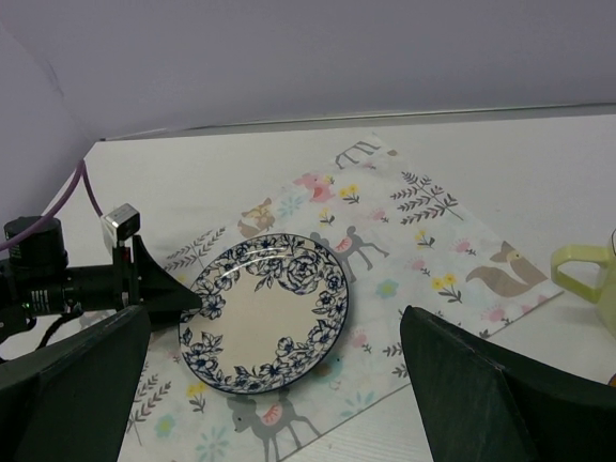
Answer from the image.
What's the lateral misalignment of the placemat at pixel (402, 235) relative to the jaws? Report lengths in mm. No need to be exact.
Maybe 158 mm to the right.
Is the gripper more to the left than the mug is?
Yes
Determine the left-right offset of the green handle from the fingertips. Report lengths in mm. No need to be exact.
From here, 254 mm to the right.
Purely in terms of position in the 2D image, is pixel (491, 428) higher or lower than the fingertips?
Pixel (491, 428) is lower in the 2D image.
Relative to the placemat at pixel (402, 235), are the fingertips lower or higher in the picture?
In the picture, the fingertips appear lower than the placemat at pixel (402, 235).
